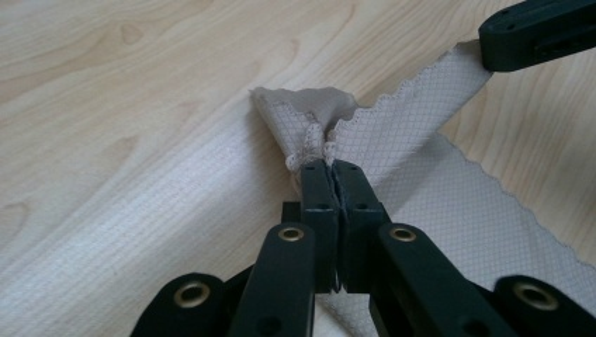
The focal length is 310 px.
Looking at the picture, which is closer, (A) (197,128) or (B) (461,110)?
(A) (197,128)

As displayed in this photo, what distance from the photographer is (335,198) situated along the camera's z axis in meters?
0.085

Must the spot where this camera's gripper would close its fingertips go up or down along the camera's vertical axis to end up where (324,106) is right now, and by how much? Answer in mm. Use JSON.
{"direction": "up", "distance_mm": 34}

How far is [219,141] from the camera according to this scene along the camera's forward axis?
16.0 cm

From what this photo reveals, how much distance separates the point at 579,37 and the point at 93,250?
0.713 feet

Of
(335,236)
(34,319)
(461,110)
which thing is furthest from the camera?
(461,110)

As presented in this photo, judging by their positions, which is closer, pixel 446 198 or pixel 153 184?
pixel 153 184

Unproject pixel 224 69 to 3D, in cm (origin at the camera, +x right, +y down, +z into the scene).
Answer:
(-4.3, -5.9, 17.9)

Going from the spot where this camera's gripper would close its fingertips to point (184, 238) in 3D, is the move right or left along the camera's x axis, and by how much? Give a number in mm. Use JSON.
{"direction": "left", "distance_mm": 61}

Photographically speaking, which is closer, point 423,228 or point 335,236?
point 335,236

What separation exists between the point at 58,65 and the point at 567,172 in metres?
0.318

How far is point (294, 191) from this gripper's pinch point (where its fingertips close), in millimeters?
46

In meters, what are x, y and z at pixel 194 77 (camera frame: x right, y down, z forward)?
(-0.059, -0.052, 0.172)

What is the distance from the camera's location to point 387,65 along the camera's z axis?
0.691 feet

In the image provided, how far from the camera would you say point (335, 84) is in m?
0.193

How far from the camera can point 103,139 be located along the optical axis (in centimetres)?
14.7

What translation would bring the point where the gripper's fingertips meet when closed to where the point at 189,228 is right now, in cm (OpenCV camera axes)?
(-5.9, 2.0, 2.5)

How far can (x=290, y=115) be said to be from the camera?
11.5cm

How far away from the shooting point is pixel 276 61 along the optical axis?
190mm

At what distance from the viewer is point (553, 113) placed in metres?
0.229

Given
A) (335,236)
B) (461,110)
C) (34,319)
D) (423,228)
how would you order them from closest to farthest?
(335,236) < (34,319) < (423,228) < (461,110)

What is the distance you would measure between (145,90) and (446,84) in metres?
0.147

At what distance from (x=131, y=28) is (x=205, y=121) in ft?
0.247

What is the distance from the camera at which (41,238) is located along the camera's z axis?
4.90 inches

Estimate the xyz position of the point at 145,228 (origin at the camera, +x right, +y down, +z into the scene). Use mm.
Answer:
(-68, 26, 135)

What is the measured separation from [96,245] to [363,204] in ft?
0.380

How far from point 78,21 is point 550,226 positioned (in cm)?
30.3
